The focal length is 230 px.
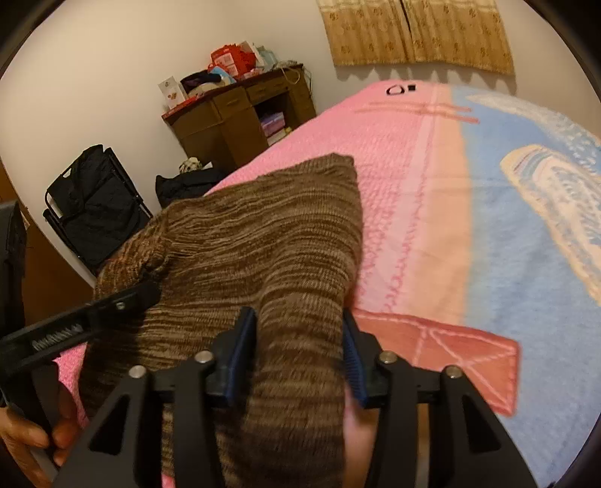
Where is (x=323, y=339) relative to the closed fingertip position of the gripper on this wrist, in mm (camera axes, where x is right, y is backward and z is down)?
(10, 46, -5)

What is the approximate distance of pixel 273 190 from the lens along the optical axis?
16.7 centimetres

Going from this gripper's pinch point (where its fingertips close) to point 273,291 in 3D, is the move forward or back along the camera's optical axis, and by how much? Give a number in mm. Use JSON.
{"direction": "back", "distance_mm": 27}

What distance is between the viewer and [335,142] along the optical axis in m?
0.251

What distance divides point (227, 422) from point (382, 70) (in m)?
2.044

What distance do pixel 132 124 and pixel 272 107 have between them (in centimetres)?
108.7

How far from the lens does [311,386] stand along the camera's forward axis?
0.236 feet

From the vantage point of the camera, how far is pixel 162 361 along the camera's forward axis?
113mm

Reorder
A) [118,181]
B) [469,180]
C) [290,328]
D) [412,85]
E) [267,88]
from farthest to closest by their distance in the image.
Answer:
[267,88]
[118,181]
[412,85]
[469,180]
[290,328]

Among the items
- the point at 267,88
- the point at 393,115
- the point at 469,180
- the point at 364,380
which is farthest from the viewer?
the point at 267,88

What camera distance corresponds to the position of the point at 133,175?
120.5 centimetres

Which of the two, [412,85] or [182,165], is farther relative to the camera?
[182,165]

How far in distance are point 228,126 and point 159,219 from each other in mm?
1251

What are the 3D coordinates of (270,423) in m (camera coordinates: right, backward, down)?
(-0.008, -0.066, 0.060)

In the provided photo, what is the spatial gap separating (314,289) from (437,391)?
0.065 meters

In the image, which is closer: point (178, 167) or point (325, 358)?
point (325, 358)

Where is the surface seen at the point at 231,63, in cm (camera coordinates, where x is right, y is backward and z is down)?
(-48.6, -127.3, -150.5)

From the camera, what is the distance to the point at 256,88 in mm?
1238

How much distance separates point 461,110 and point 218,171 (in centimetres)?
138.8

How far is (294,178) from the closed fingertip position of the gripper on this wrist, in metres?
0.105

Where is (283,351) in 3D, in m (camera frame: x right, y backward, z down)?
(-0.004, -0.082, 0.036)

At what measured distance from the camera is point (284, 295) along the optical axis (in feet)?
0.321

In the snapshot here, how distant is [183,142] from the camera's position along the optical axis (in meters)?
1.345

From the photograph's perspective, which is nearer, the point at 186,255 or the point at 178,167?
the point at 186,255

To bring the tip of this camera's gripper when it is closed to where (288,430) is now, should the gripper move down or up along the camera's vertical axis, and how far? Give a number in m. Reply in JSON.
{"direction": "down", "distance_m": 0.024}

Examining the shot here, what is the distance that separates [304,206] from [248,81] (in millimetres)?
1552

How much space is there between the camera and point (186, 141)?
132.7cm
